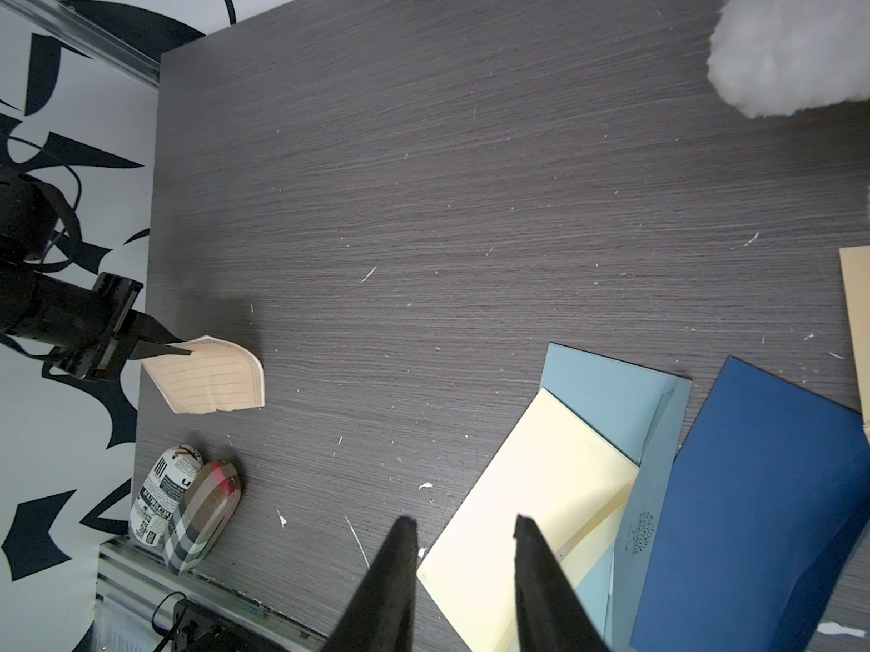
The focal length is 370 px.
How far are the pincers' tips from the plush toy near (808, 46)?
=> ~10.6 inches.
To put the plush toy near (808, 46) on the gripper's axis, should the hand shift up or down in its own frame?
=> Up.
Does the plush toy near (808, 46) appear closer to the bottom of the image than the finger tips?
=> No.
